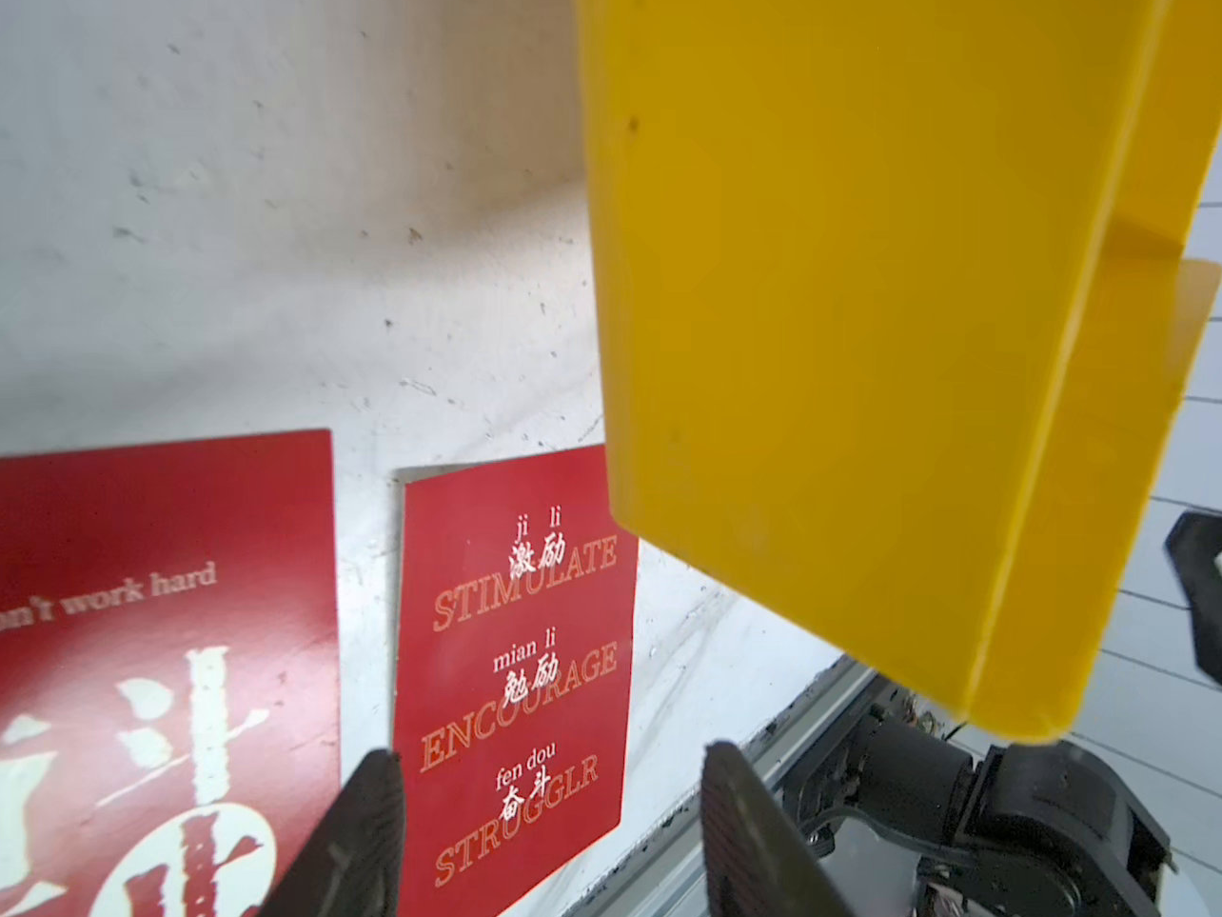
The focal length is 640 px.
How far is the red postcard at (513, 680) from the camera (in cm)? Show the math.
True size ≈ 14.0 cm
Endpoints: (503, 909), (524, 459)
Apparent size = √((524 - 503)² + (909 - 459)²) = 450 px
Distance from the camera = focal length · true size / apparent size = 640 · 14.0 / 450 = 19.9 cm
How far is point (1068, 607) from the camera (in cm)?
8.6
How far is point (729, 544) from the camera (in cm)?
9.4
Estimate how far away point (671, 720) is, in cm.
26.8
